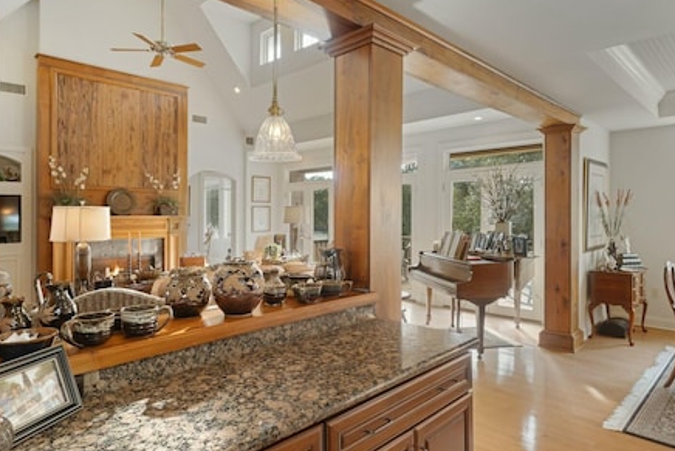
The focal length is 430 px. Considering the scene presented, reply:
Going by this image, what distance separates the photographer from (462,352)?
179 centimetres

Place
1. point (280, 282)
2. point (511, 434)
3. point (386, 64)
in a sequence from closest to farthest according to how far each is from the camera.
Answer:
point (280, 282) < point (386, 64) < point (511, 434)

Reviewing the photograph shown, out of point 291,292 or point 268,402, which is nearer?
point 268,402

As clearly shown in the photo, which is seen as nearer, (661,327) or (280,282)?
(280,282)

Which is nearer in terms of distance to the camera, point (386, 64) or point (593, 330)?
point (386, 64)

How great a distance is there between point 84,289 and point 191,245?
4.47m

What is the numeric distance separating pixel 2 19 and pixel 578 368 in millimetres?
7835

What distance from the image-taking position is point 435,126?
5.91m

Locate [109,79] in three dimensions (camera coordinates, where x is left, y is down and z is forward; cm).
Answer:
(331, -212, 628)

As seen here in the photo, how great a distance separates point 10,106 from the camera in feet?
18.4

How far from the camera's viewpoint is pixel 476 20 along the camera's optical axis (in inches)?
94.1

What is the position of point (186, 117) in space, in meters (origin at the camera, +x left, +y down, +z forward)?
(2.47, -1.80, 7.09)

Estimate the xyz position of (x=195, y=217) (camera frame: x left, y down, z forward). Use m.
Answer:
(2.49, -0.15, 7.67)

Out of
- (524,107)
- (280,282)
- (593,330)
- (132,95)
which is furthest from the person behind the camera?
(132,95)

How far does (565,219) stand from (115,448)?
464 cm

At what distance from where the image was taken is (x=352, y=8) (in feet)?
6.90

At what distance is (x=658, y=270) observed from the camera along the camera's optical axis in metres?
5.37

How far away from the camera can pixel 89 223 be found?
3446 millimetres

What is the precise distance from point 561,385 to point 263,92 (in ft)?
18.9

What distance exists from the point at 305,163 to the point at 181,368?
7.12m

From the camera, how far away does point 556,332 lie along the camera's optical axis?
4579mm

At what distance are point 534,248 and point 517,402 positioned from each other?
9.24ft

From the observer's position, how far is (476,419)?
3.04m
